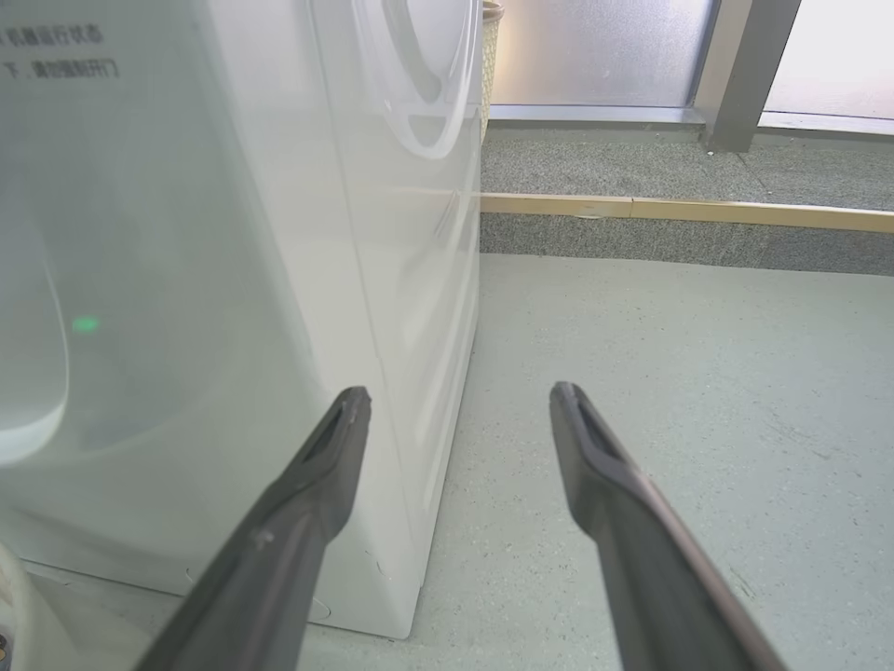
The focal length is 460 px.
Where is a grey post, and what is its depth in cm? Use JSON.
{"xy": [741, 43], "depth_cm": 76.6}
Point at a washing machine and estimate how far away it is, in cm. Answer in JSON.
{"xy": [174, 173], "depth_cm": 10.6}
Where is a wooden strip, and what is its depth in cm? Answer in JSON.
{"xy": [521, 203], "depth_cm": 77.4}
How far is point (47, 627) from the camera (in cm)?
23.3
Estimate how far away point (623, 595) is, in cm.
6.6
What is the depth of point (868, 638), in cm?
38.7
